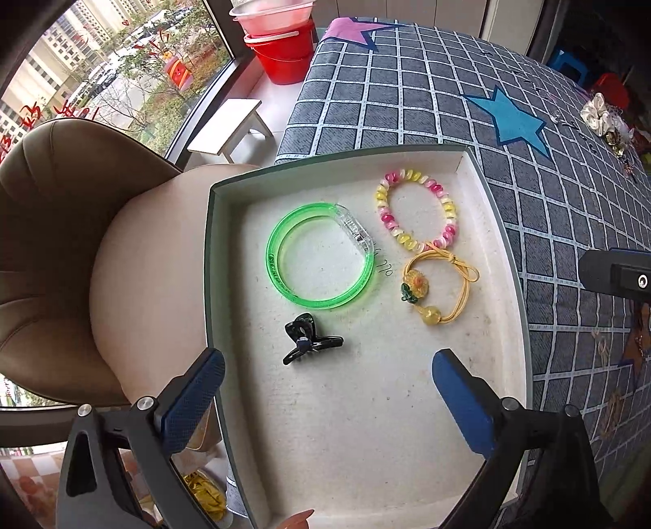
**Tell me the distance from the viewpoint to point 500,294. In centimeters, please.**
15.6 centimeters.

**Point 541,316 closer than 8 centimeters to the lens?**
No.

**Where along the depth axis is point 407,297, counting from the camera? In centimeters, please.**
15.7 centimeters.

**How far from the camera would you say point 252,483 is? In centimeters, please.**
13.8 centimeters.

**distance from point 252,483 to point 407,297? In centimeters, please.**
18.4 centimeters.

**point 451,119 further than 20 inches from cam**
No.

